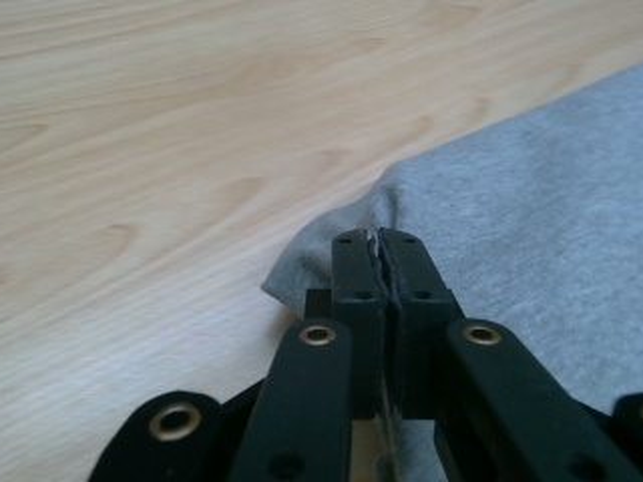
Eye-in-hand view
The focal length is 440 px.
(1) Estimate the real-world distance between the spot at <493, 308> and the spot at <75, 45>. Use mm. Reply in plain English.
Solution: A string stretched from the spot at <493, 308> to the spot at <75, 45> would measure 217 millimeters.
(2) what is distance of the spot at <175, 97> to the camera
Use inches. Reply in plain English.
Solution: The distance between the lens and the spot at <175, 97> is 7.6 inches.
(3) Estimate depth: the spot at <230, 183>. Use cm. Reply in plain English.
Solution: The spot at <230, 183> has a depth from the camera of 17.2 centimeters.
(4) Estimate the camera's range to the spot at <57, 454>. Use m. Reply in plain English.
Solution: The spot at <57, 454> lies at roughly 0.121 meters from the camera.
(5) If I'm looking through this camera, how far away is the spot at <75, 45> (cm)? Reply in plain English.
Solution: The depth of the spot at <75, 45> is 20.7 centimeters.
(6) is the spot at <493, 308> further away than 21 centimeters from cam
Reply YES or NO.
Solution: NO
